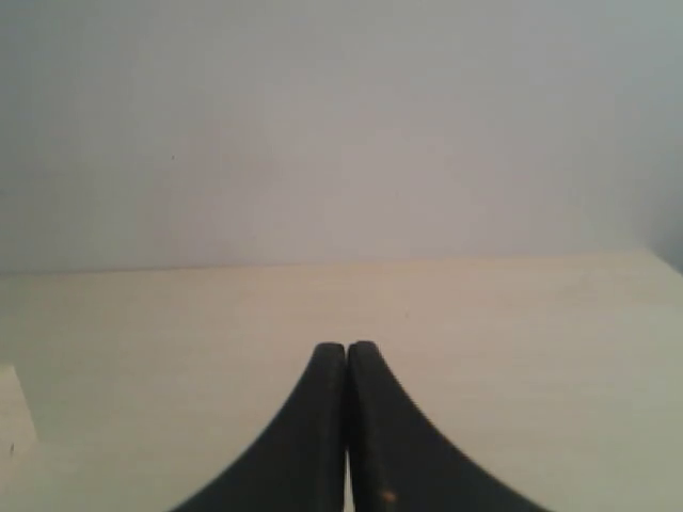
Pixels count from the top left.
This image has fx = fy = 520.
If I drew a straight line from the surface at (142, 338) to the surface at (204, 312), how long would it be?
around 7.5 centimeters
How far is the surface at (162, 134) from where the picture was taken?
around 66.6 centimeters
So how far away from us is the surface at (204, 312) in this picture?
around 62.1 centimeters
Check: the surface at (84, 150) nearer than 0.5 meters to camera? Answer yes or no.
no
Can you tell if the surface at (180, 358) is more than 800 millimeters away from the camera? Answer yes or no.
no
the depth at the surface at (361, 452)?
around 8.5 centimeters
